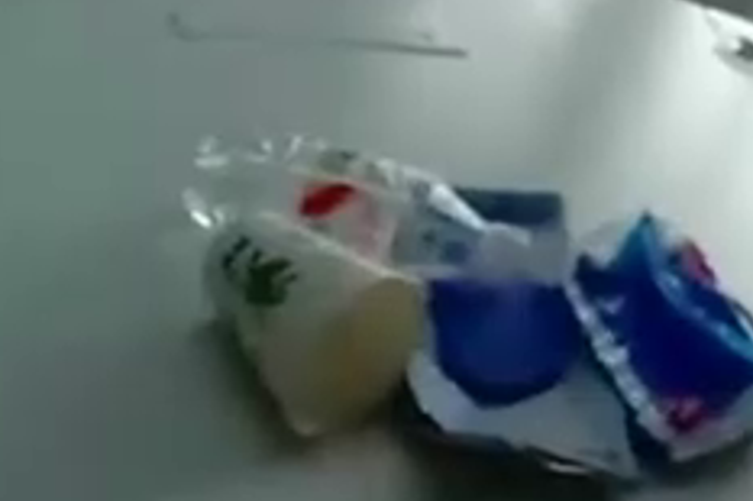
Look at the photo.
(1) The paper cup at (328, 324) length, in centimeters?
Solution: approximately 9 cm
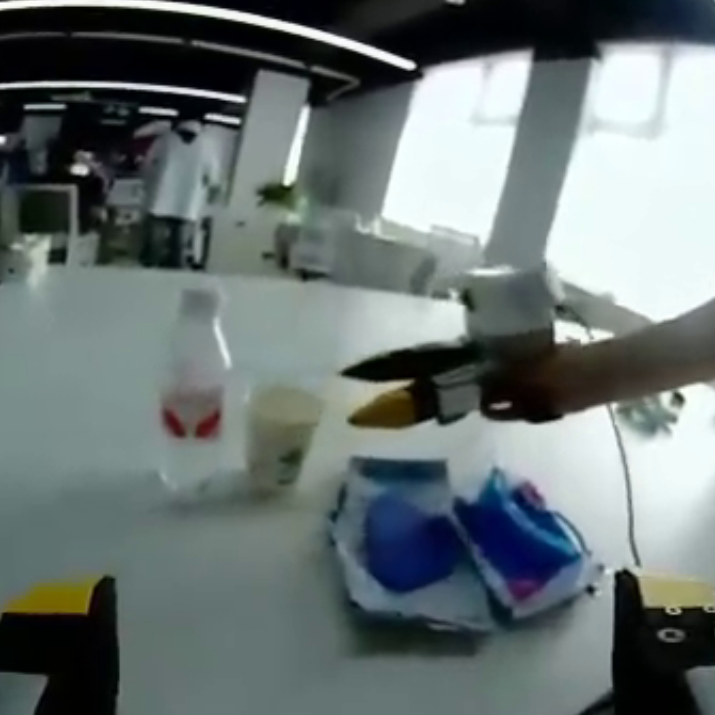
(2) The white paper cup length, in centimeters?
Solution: approximately 10 cm
